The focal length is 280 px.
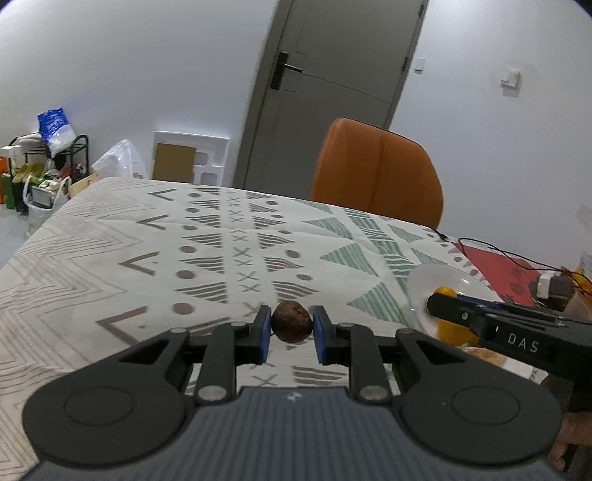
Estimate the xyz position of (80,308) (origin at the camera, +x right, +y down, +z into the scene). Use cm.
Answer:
(-18.4, 5.2, 18.0)

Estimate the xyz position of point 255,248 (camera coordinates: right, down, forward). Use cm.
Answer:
(-4.6, 0.2, 32.8)

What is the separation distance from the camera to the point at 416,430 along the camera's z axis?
0.144 ft

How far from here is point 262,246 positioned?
1.098 feet

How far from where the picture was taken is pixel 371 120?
158.1 cm

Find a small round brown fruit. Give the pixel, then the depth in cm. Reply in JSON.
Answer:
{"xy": [291, 325], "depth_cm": 13.2}

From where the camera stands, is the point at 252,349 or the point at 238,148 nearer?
the point at 252,349

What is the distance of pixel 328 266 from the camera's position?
0.334m

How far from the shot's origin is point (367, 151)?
733 mm

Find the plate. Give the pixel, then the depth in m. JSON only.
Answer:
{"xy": [436, 278], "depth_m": 0.332}

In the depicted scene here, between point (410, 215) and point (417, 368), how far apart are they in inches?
33.06

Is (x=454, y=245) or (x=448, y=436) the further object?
(x=454, y=245)

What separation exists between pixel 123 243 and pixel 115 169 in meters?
1.298

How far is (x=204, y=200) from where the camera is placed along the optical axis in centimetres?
39.8

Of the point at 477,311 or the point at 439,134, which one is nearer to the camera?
the point at 477,311

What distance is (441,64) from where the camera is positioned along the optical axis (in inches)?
43.61

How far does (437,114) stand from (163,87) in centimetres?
151.9

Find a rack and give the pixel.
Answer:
(44, 166)

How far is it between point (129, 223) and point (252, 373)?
24.3cm

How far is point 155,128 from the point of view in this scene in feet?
4.501

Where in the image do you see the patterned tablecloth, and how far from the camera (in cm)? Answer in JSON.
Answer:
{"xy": [207, 251], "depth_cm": 30.2}
